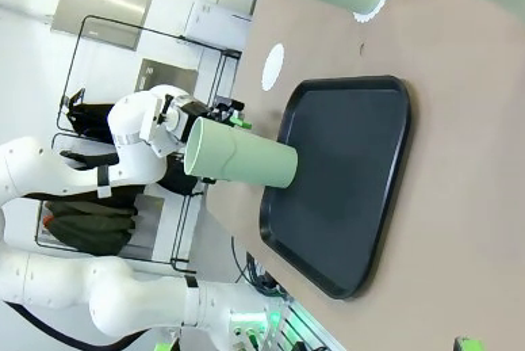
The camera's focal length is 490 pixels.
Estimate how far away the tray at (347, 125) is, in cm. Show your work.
Actual size ≈ 26.6 cm
Opposite edges: (308, 277), (358, 77)
Apparent size = √((358 - 308)² + (277 - 77)²) = 206 px
Depth = focal length × actual size / apparent size = 490 × 26.6 / 206 = 63.3 cm
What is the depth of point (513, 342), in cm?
34.8
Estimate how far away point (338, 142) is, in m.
0.64
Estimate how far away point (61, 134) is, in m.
3.91
